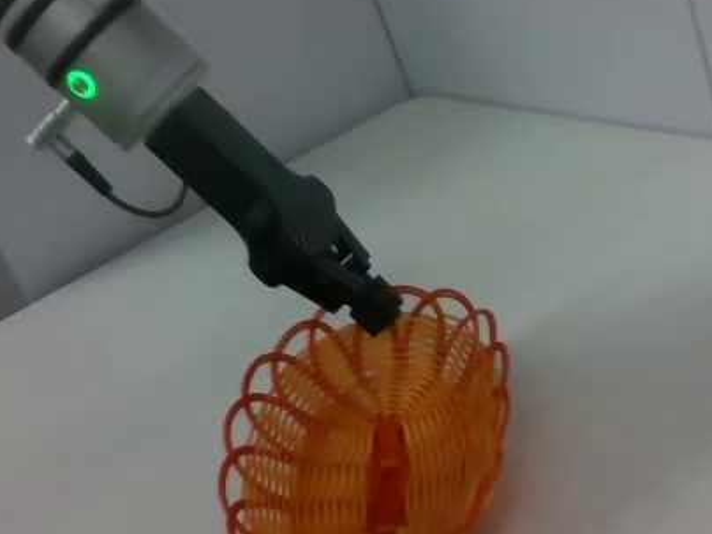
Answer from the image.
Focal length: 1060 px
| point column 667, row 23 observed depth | 635 millimetres |
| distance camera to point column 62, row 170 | 881 millimetres |
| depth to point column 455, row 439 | 461 millimetres |
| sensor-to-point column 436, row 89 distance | 944 millimetres |
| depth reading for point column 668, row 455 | 430 millimetres |
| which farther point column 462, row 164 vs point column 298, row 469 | point column 462, row 164 |
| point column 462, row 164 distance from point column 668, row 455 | 395 millimetres |
